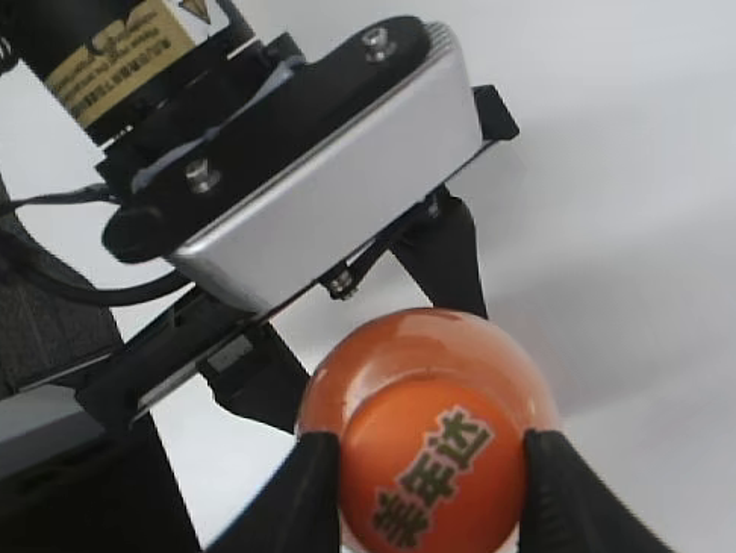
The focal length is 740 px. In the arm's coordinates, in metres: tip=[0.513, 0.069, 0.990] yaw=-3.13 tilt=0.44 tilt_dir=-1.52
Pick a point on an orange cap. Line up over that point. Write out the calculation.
Orange cap: at (429, 394)
Where the gripper would land: (434, 491)
Gap right in the picture ≈ -0.001 m
Gap up in the picture ≈ 0.016 m
Picture right, in the arm's axes = (cos(yaw), sin(yaw)) = (cos(-3.13), sin(-3.13)) = (-1.000, -0.012)
Picture up, in the arm's axes = (-sin(yaw), cos(yaw)) = (0.012, -1.000)
Move = gap right * picture right + gap up * picture up = -0.001 * (-1.000, -0.012) + 0.016 * (0.012, -1.000) = (0.001, -0.016) m
Target = tip + move = (0.513, 0.069) + (0.001, -0.016) = (0.514, 0.053) m
Distance to move = sqrt(0.001^2 + (-0.016)^2) = 0.016 m
Lined up to begin with (within 0.02 m)? 0.016 < 0.02, so yes
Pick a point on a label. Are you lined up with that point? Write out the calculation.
Label: at (159, 31)
Where the gripper would land: (434, 491)
Gap right in the picture ≈ -0.069 m
Gap up in the picture ≈ 0.104 m
Picture right, in the arm's axes = (cos(yaw), sin(yaw)) = (cos(-3.13), sin(-3.13)) = (-1.000, -0.012)
Picture up, in the arm's axes = (-sin(yaw), cos(yaw)) = (0.012, -1.000)
Move = gap right * picture right + gap up * picture up = -0.069 * (-1.000, -0.012) + 0.104 * (0.012, -1.000) = (0.070, -0.103) m
Target = tip + move = (0.513, 0.069) + (0.070, -0.103) = (0.583, -0.034) m
Distance to move = sqrt(0.070^2 + (-0.103)^2) = 0.125 m
Lined up (within 0.02 m)? 0.125 >= 0.02, so no
